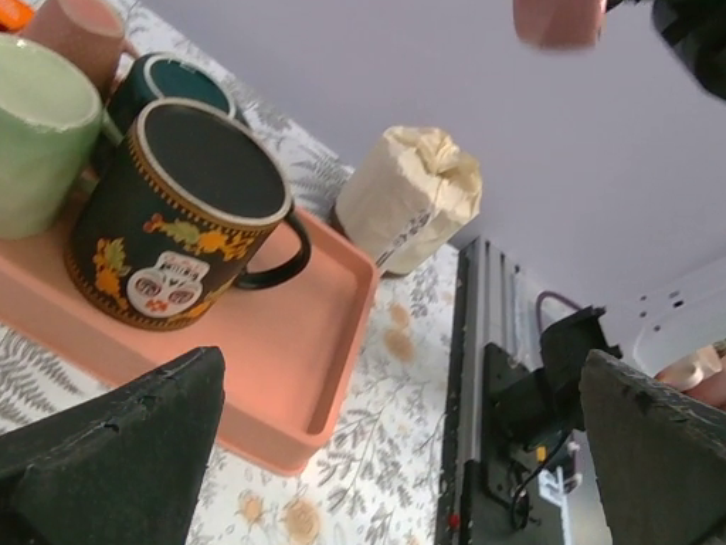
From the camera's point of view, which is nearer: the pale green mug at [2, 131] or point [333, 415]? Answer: the pale green mug at [2, 131]
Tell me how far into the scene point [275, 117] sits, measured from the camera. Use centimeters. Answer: 71.0 cm
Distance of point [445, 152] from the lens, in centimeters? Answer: 61.0 cm
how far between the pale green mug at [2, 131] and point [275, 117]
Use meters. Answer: 0.402 m
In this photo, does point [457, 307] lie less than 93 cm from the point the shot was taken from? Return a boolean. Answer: true
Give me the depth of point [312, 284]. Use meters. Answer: 0.542 m
